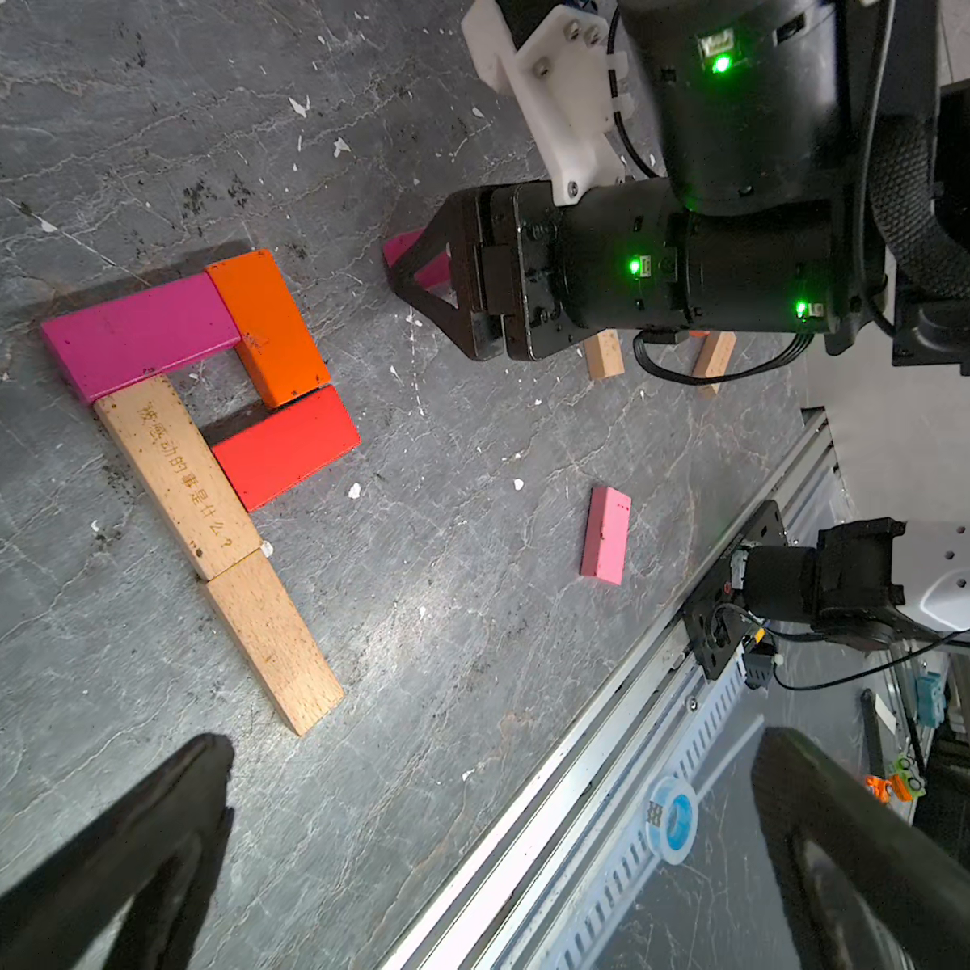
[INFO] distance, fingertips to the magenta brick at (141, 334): 19.9 cm.
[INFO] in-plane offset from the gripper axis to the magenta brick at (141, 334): Left by 13.4 cm, up by 3.6 cm.
